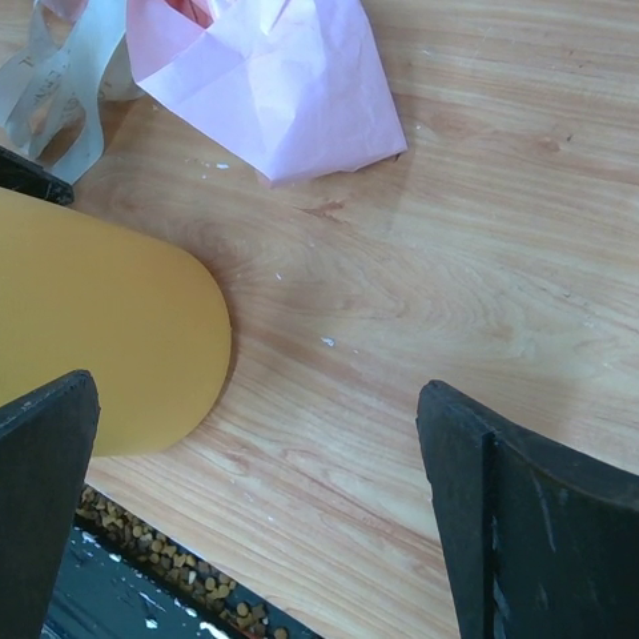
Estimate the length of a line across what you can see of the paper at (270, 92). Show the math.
Real size: about 11.4 cm
Edges: (148, 92), (389, 92)
Size in pixels = 389 - 148 = 241 px
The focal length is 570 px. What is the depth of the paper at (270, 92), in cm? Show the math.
Depth = focal length * real size / size in pixels = 570 * 11.4 / 241 = 27.0 cm
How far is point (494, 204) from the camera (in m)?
0.273
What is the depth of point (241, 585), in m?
0.319
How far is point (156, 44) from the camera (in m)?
0.266
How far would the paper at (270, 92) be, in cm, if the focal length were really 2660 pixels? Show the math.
Depth = focal length * real size / size in pixels = 2660 * 11.4 / 241 = 125.8 cm
